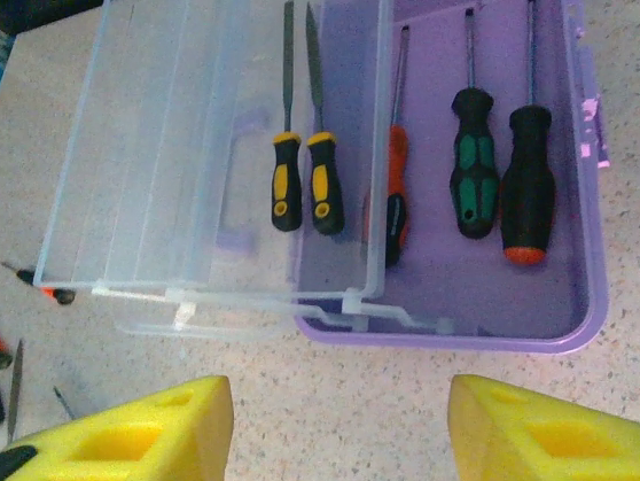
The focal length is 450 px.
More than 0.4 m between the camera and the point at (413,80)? No
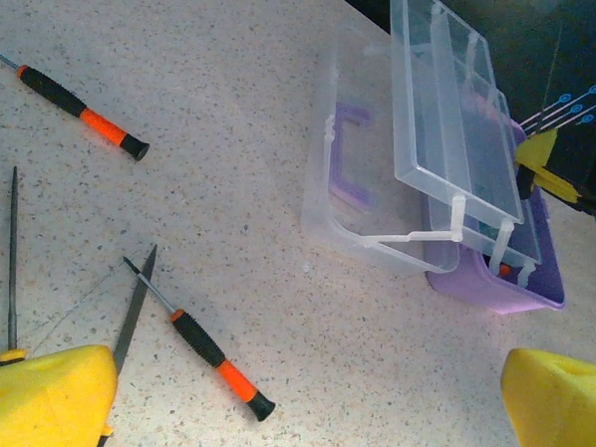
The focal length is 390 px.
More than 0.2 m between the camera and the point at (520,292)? Yes
